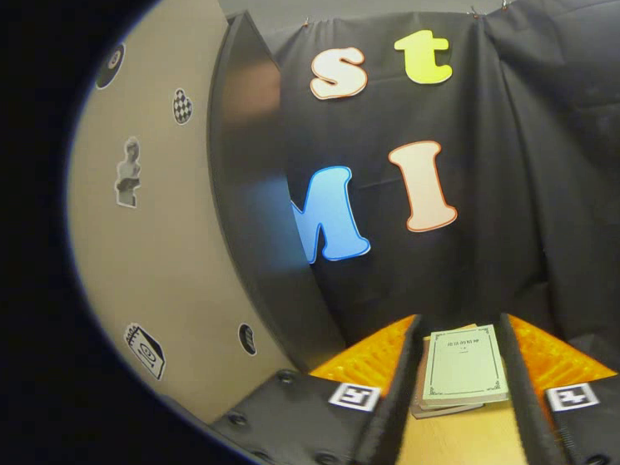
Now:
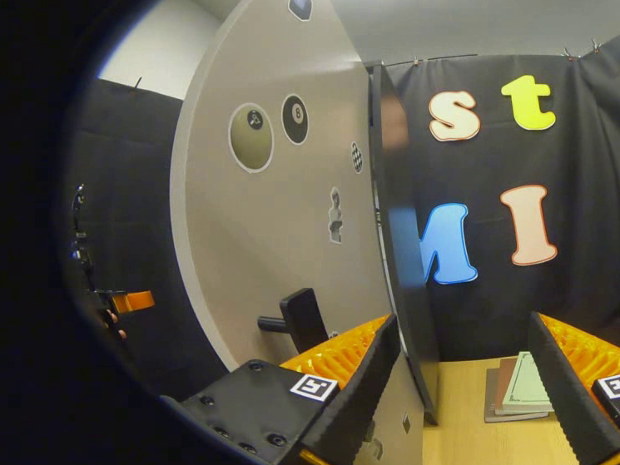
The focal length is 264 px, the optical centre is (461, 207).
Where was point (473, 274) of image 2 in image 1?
[365, 247]
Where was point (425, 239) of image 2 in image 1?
[307, 211]
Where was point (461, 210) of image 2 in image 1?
[344, 173]
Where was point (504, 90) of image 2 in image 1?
[397, 44]
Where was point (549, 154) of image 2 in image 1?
[445, 109]
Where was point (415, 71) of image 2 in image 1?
[303, 32]
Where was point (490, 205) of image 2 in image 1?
[377, 165]
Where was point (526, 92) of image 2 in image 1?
[421, 46]
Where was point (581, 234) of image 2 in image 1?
[483, 193]
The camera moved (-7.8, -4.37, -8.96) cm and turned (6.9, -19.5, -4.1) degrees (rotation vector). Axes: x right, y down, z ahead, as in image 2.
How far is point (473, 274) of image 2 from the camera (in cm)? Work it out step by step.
Match in image 1: (365, 247)
Lens distortion: too large to triangulate
Depth ≈ 89.4 cm
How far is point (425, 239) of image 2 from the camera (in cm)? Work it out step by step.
Match in image 1: (307, 211)
Lens distortion: too large to triangulate
Depth ≈ 89.3 cm
